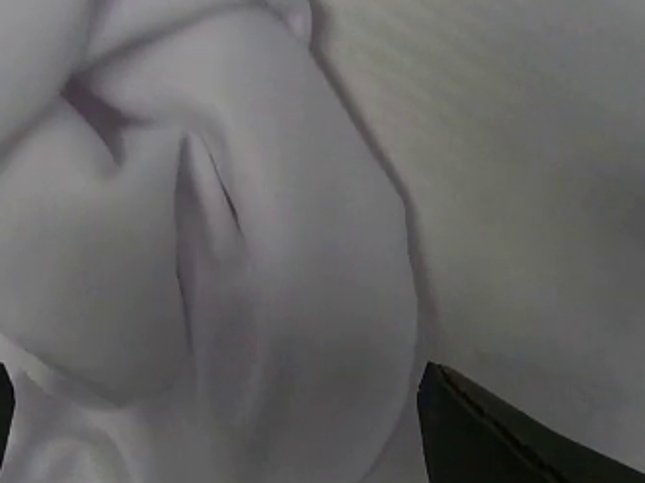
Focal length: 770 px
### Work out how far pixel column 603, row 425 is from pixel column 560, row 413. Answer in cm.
0.9cm

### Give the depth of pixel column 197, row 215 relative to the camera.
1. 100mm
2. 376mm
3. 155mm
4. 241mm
3

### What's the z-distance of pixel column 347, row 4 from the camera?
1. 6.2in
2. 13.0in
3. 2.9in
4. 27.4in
1

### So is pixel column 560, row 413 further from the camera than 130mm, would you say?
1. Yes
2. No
1

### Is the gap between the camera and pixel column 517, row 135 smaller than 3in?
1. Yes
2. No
2

